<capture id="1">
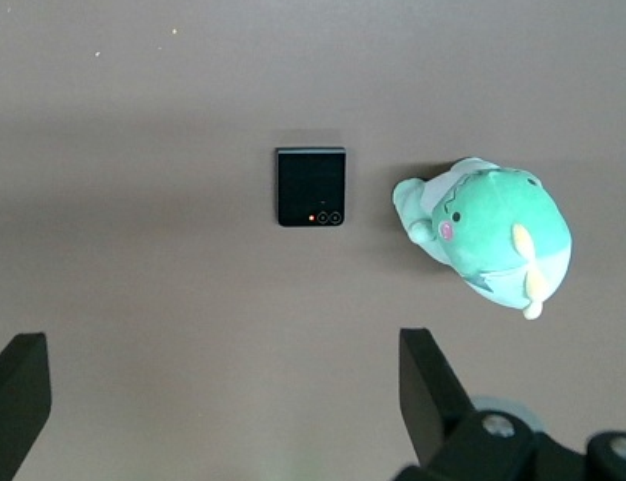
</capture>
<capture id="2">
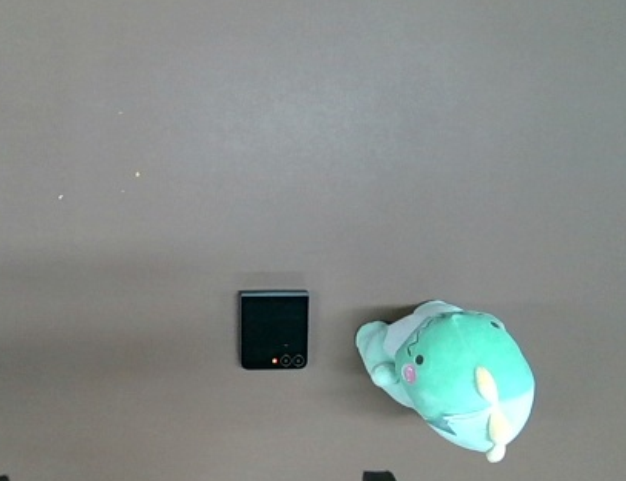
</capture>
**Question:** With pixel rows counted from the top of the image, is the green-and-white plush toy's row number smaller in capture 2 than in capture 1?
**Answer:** No

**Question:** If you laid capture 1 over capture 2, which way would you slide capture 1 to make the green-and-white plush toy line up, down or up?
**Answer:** Down

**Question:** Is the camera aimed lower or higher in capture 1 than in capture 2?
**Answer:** Lower

